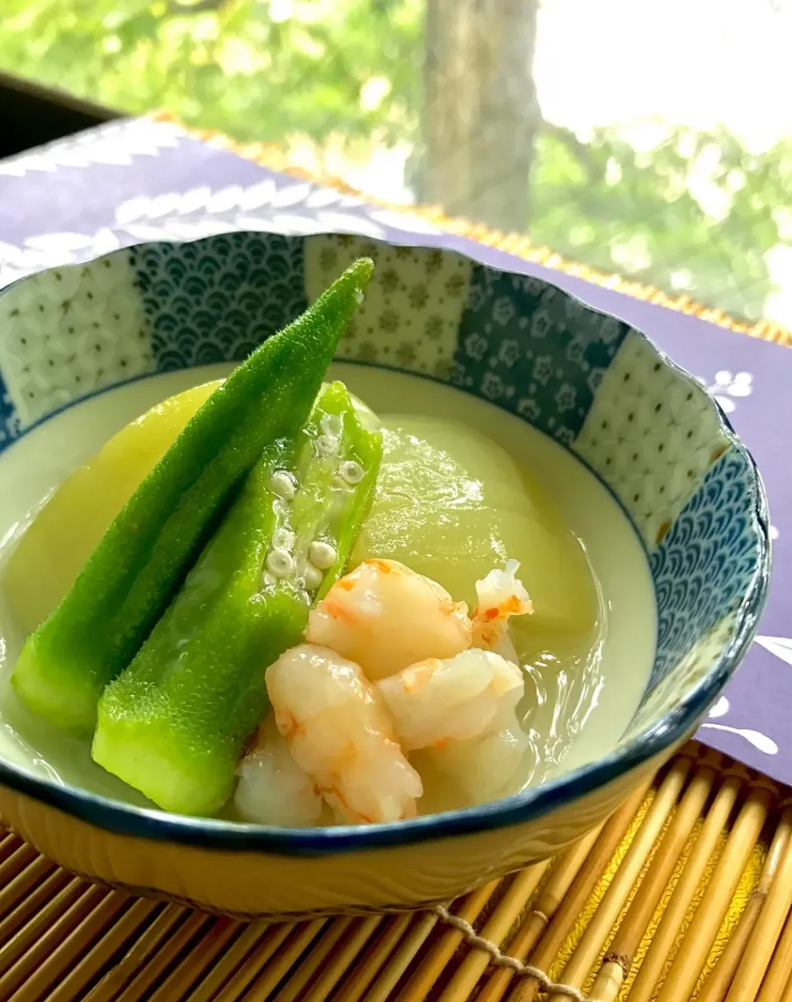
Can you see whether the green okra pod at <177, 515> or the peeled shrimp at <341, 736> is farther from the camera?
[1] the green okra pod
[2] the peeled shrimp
1
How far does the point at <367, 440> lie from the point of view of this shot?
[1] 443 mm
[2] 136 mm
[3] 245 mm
3
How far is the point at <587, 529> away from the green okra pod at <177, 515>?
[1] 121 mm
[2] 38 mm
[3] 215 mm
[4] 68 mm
4
